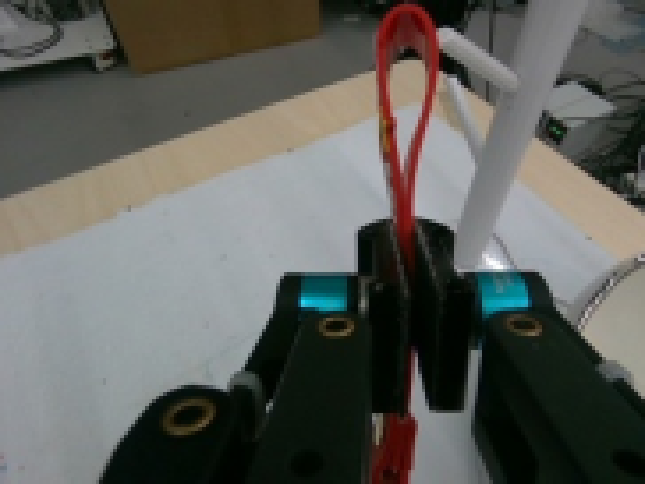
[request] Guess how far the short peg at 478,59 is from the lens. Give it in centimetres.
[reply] approx. 15 cm
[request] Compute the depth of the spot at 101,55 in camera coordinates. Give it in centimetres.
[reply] approx. 157 cm
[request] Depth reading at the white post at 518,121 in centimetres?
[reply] approx. 18 cm
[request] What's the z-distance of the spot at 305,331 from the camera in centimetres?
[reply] approx. 7 cm
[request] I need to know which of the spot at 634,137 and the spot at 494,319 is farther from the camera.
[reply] the spot at 634,137
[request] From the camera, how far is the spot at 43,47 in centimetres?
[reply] approx. 155 cm
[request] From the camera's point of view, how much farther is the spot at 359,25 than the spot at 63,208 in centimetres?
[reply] approx. 147 cm
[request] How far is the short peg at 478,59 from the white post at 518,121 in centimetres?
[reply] approx. 4 cm
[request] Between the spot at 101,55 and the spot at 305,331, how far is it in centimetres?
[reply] approx. 180 cm
